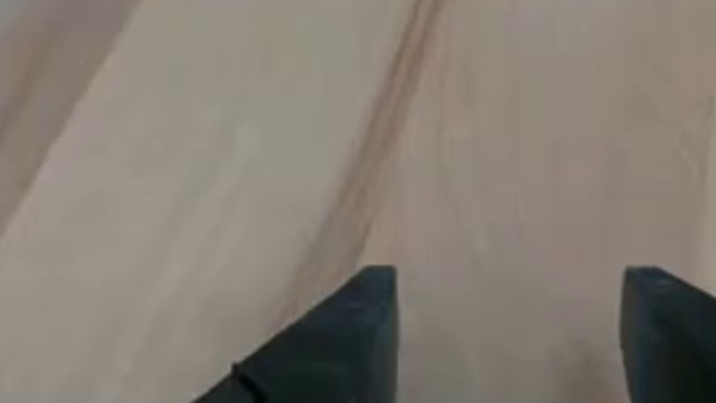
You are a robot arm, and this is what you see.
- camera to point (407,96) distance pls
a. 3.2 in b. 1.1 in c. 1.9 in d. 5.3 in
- d. 5.3 in
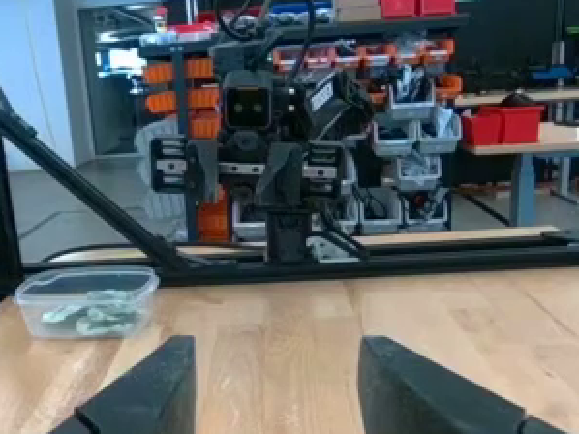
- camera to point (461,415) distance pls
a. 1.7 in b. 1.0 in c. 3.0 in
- c. 3.0 in
